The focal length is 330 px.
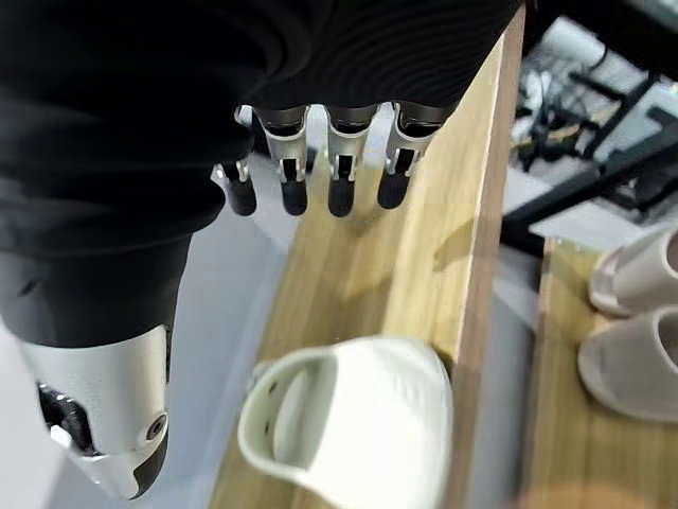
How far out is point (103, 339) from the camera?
6.3 cm

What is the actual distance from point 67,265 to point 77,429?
0.129ft

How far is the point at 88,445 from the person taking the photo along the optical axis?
0.239ft

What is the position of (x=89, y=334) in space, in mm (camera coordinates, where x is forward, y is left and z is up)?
(62, 43, -12)

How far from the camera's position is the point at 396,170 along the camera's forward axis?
0.151m

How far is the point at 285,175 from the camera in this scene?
16.5cm

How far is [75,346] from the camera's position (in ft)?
0.205

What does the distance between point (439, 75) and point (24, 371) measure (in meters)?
0.355

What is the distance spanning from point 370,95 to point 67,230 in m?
0.077

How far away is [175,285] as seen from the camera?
2.74 inches

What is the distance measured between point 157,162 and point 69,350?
3.9cm

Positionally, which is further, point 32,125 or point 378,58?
point 378,58

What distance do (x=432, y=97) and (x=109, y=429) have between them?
114mm

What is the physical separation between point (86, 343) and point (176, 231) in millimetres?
27

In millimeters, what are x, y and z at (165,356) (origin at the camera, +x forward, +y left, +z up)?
(79, 37, -20)

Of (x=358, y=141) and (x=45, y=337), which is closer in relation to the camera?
(x=45, y=337)

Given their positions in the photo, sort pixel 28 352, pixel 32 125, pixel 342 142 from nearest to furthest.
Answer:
pixel 32 125 → pixel 28 352 → pixel 342 142

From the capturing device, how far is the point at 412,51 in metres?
0.075

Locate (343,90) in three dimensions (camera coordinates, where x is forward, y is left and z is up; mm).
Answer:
(87, -6, 47)

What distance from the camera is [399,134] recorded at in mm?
132

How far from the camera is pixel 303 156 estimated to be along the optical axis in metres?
0.159

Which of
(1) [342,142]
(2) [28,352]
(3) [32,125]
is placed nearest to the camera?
(3) [32,125]

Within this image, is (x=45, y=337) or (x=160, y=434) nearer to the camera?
(x=45, y=337)
